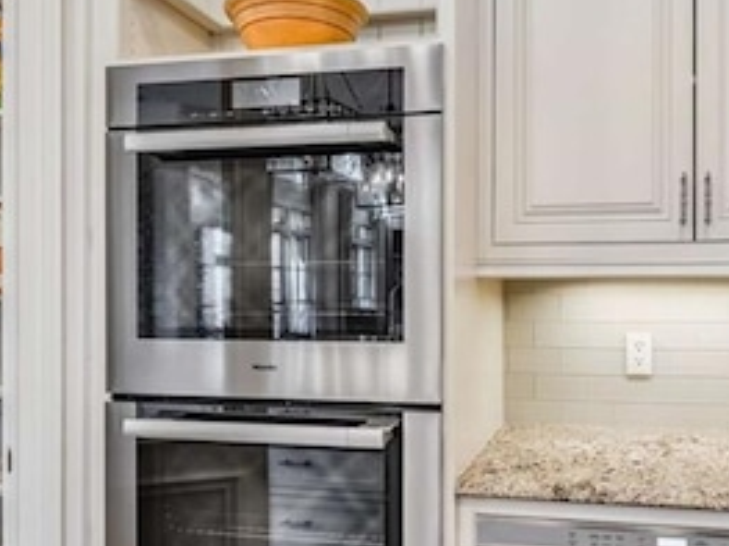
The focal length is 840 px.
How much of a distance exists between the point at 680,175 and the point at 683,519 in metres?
0.71

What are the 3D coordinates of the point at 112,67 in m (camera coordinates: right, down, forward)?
(-0.52, -0.43, 1.87)

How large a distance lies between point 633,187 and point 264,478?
983 millimetres

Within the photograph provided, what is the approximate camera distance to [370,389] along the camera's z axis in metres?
1.65

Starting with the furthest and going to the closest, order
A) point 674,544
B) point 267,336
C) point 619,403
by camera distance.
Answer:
point 619,403
point 267,336
point 674,544

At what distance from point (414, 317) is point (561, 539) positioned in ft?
1.66

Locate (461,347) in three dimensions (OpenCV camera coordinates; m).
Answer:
(0.20, 0.15, 1.69)

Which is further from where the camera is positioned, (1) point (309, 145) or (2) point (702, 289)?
(2) point (702, 289)

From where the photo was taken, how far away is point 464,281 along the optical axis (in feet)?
5.64

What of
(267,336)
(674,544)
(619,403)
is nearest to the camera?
(674,544)

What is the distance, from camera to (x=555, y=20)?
1.81 metres

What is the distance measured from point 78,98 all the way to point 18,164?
0.61ft

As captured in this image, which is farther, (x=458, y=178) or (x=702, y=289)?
(x=702, y=289)

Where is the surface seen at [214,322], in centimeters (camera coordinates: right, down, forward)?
(-30, 11, 177)

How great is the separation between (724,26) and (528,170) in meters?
0.50

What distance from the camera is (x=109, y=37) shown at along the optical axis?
6.20ft

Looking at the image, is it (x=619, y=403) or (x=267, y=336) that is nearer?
(x=267, y=336)

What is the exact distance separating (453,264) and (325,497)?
530 millimetres

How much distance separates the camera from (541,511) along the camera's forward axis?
5.08 ft

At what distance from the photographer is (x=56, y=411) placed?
6.00ft

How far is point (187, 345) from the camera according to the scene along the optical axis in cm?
178

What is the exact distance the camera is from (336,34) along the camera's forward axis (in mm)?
1873

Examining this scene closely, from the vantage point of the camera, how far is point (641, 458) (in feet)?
5.69
